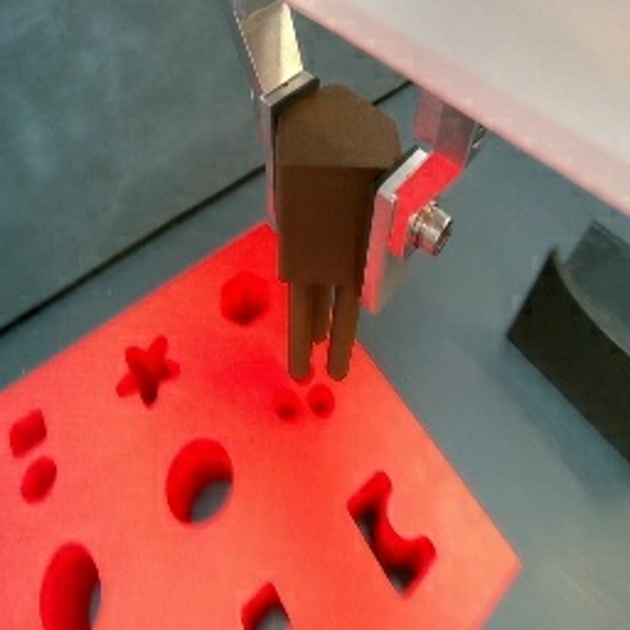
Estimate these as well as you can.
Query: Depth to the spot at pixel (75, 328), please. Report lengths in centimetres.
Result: ~31.1 cm.
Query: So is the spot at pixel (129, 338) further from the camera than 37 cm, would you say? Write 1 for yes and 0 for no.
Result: 0
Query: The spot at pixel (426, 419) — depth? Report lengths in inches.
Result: ~10.8 in.
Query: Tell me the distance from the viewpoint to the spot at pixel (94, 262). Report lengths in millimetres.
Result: ~333 mm.
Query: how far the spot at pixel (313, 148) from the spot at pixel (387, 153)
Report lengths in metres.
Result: ~0.024 m.
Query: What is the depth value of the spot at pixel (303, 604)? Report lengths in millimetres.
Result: ~179 mm.
